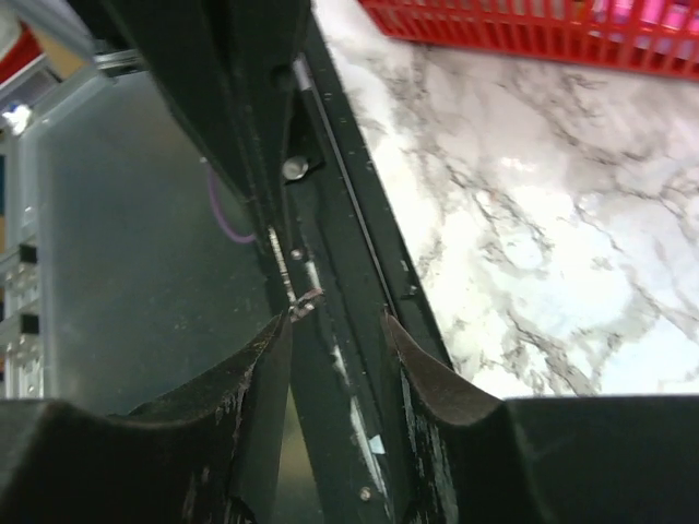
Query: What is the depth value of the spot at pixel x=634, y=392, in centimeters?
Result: That's 31.3 cm.
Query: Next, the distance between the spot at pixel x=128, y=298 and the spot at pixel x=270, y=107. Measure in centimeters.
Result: I get 50.5 cm.
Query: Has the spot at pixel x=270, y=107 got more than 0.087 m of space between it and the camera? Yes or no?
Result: Yes.
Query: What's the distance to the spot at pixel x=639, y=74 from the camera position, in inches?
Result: About 14.2 in from the camera.
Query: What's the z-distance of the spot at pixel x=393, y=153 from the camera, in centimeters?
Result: Approximately 44.3 cm.
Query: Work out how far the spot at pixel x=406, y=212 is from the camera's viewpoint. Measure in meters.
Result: Approximately 0.422 m.
